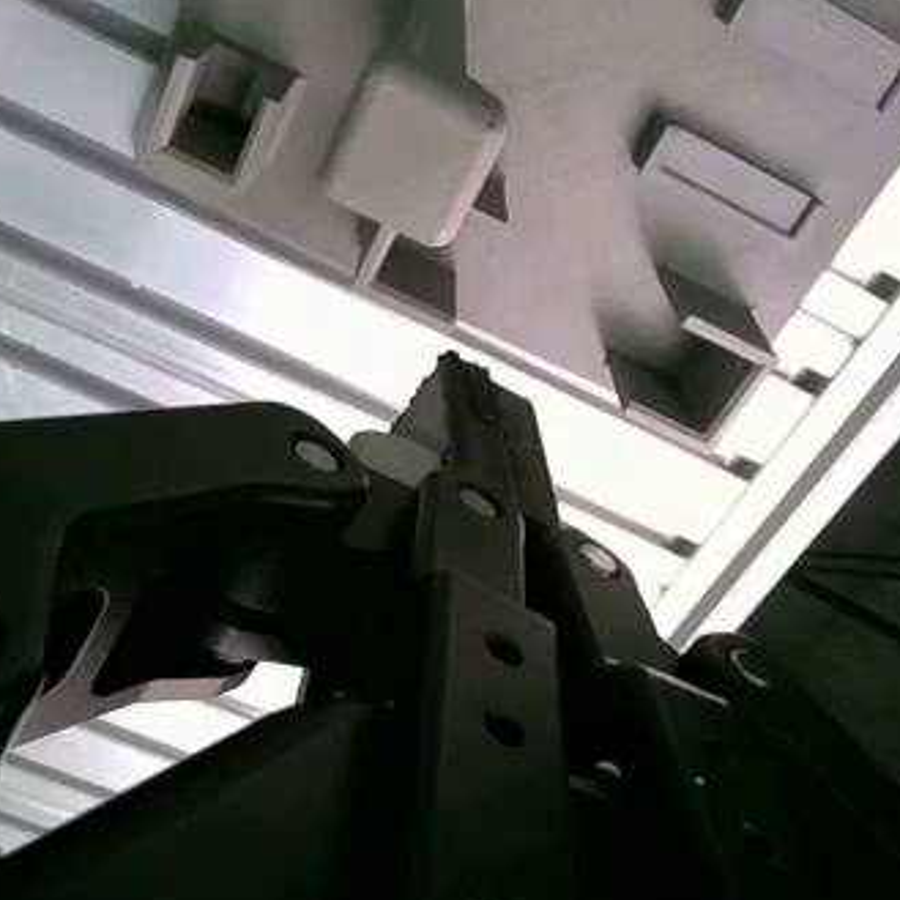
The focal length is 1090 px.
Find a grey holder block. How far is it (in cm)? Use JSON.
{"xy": [220, 113], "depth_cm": 32.5}
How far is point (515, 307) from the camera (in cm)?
36.5
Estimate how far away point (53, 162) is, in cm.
35.1
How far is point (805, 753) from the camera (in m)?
0.105
